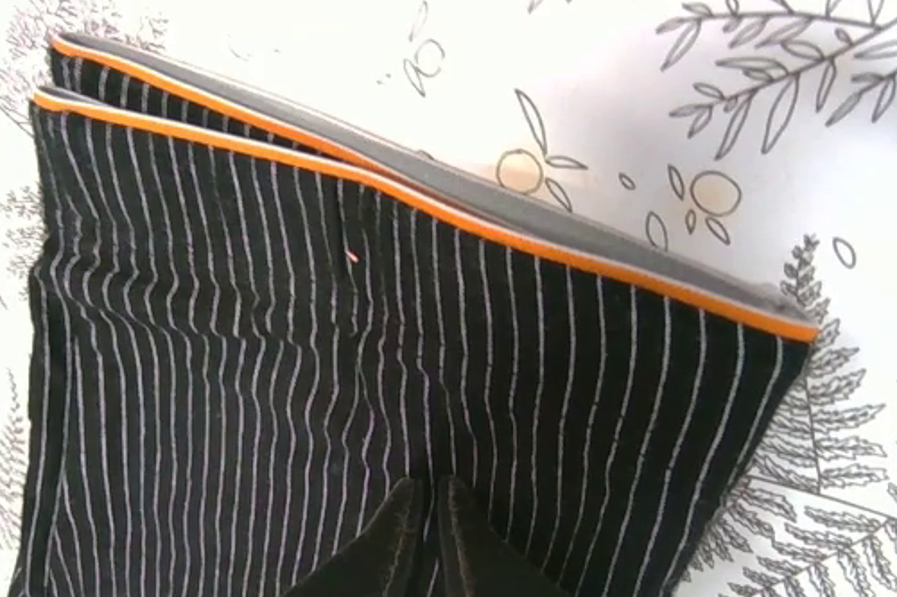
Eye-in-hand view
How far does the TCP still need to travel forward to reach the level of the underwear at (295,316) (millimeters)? 27 mm.
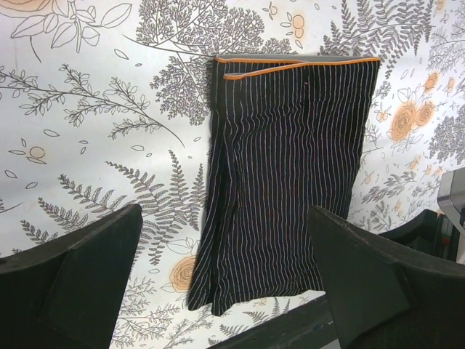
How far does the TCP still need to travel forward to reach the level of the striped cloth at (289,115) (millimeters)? 108 mm.
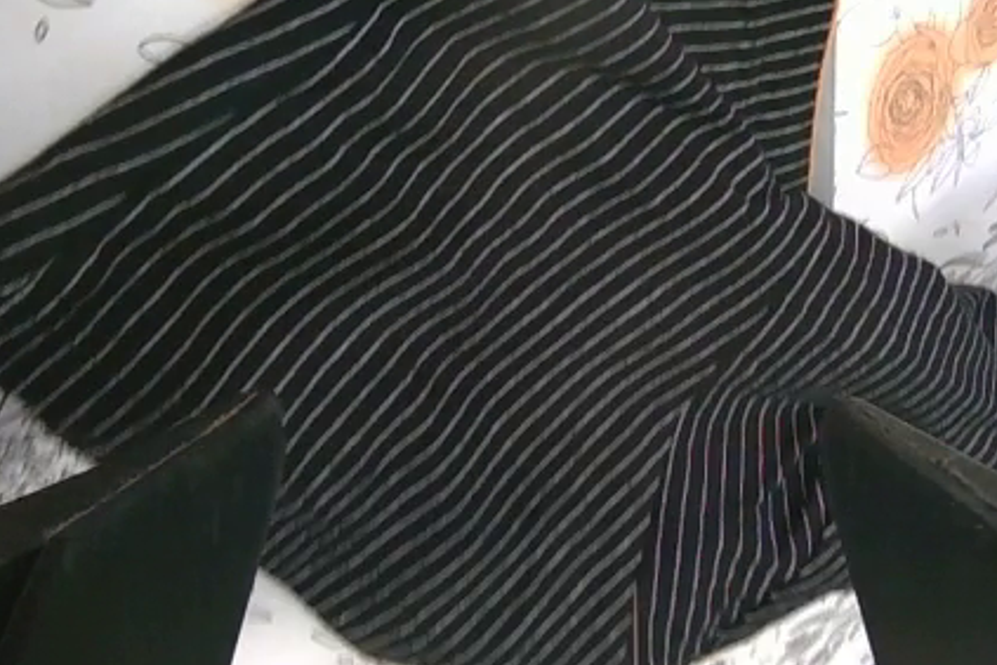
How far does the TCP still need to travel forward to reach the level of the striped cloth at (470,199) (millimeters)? 58 mm.
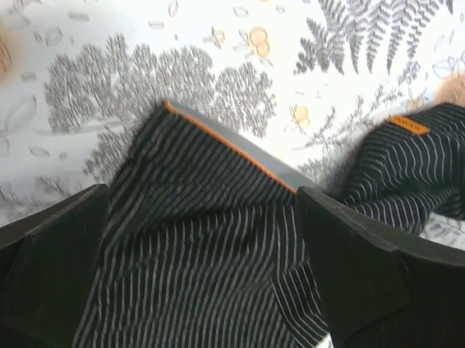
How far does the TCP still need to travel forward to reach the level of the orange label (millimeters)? 89 mm.
